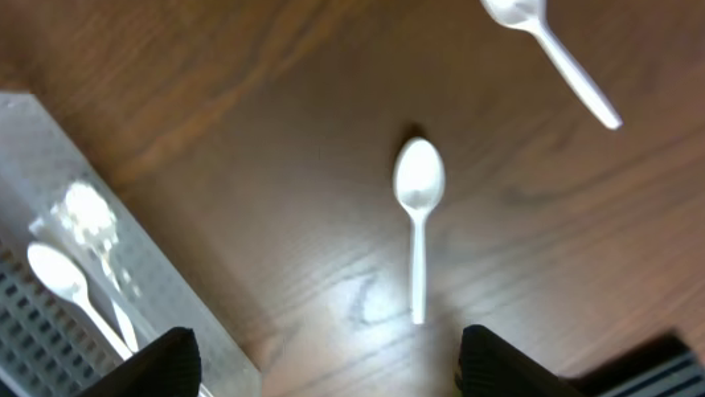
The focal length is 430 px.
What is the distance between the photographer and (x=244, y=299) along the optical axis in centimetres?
37.8

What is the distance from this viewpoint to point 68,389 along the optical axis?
324mm

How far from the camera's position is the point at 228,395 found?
1.093 feet

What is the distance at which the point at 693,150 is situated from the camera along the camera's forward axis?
35.1 centimetres

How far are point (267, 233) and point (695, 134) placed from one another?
34.5cm

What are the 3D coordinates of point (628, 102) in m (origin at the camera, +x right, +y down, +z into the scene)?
(0.209, -0.073, 0.340)

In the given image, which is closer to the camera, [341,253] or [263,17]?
[263,17]

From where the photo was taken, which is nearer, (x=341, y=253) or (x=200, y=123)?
(x=200, y=123)

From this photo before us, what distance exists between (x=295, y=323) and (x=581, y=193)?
0.264 m

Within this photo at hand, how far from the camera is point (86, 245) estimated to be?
0.323 meters

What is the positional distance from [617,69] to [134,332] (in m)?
0.449

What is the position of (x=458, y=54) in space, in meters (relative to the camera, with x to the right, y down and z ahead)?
(0.078, -0.107, 0.328)

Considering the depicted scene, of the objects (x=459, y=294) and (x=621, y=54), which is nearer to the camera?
(x=621, y=54)

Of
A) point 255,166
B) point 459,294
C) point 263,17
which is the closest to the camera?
point 263,17

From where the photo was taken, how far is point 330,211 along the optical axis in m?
0.358

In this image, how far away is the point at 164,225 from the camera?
1.178ft

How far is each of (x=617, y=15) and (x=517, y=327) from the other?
260 millimetres

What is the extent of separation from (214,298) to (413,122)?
230 millimetres

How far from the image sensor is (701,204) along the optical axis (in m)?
0.362

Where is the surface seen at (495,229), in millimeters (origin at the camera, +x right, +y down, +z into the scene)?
(118, 26, 365)

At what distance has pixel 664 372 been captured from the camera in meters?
0.390

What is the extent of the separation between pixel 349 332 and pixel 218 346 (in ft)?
0.382

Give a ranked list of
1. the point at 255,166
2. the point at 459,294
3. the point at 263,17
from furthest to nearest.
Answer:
1. the point at 459,294
2. the point at 255,166
3. the point at 263,17
